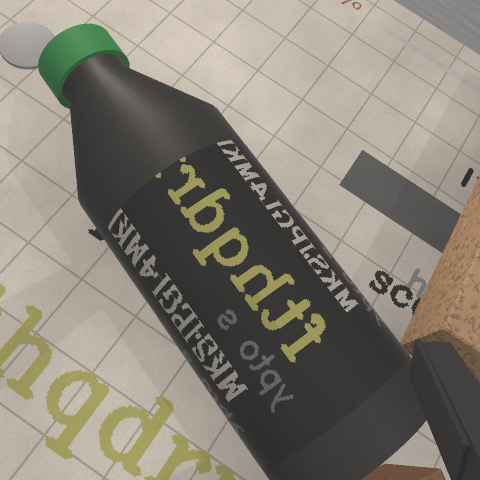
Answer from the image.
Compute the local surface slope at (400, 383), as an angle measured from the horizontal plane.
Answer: 25 degrees
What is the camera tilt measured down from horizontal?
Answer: 68 degrees
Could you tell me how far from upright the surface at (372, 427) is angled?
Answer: 83 degrees
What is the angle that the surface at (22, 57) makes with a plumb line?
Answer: 90 degrees
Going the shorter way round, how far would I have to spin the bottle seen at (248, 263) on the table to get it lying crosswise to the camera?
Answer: 54 degrees
